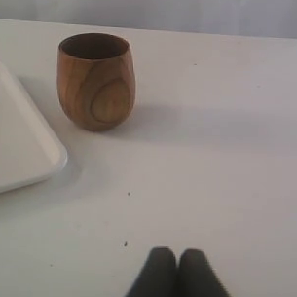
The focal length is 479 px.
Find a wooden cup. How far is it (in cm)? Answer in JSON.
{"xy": [96, 82], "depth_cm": 46.4}
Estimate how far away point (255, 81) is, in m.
0.62
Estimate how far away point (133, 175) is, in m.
0.43
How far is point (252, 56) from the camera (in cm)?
68.6
